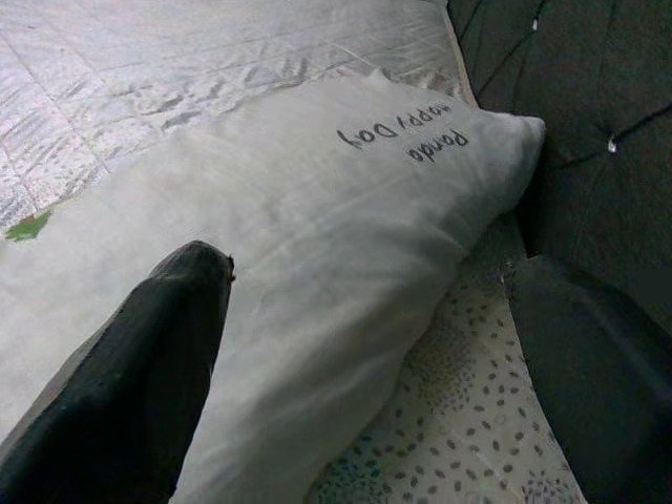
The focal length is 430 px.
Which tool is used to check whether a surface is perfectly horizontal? A spirit level
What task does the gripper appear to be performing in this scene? Grasping or arranging a pillow
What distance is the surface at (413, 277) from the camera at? It's roughly 0.333 metres from the lens.
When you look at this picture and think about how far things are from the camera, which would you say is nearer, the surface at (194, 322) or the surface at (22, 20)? That's the surface at (194, 322).
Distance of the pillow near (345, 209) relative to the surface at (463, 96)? They're about 0.566 metres apart.
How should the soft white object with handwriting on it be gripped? Firmly, by pinching its edge
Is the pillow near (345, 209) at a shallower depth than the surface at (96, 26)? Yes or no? yes
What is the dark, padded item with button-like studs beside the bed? An upholstered headboard
